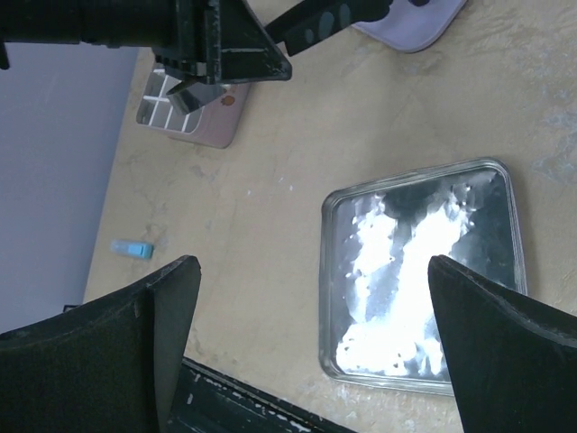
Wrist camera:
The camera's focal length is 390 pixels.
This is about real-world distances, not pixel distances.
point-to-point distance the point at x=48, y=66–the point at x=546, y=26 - 31 inches.
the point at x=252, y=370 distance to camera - 18 inches.
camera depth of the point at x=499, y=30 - 13 inches.
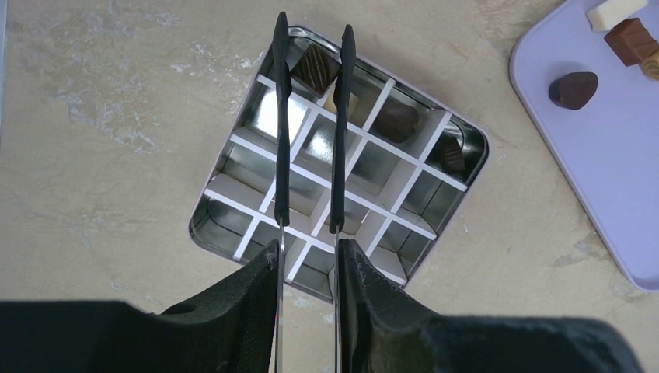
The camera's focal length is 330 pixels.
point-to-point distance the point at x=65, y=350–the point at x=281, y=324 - 13 inches.
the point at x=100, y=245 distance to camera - 12 inches.
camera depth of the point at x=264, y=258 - 5 inches.
